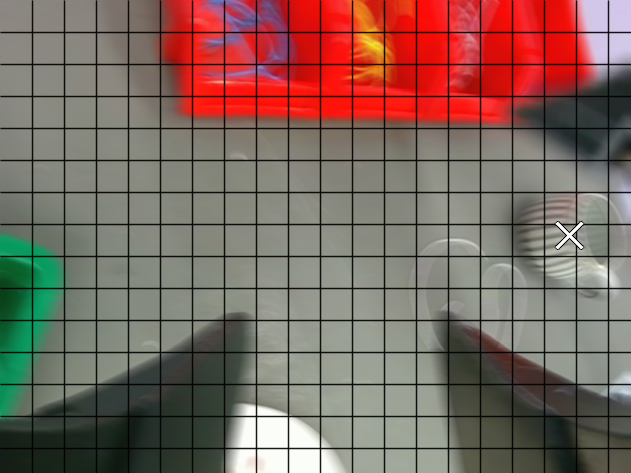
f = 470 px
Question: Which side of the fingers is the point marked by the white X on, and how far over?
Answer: Right 0.245 meters

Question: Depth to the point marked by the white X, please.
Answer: 0.494 meters

